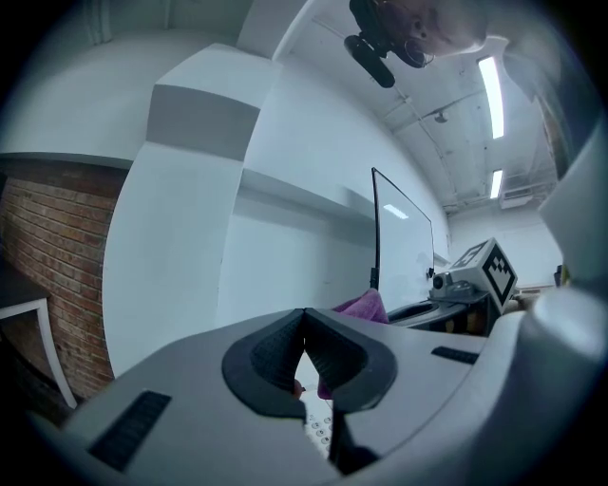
Q: Nearer to camera: the spot at pixel x=213, y=257, or the spot at pixel x=323, y=232? Reply in plain English.
A: Closer: the spot at pixel x=213, y=257
Q: From the spot at pixel x=313, y=290, how far is the spot at pixel x=213, y=257? Reply in plain English.
A: approx 560 millimetres
Q: Depth of the spot at pixel x=313, y=290 from the viewer? Reply in plain English.
A: 777 millimetres from the camera.
Q: What's the distance from my viewpoint to the spot at pixel x=255, y=305? Reply in plain English.
A: I'd estimate 613 millimetres.
Q: More than 1000 millimetres between the camera and the spot at pixel x=279, y=244?
A: Nope
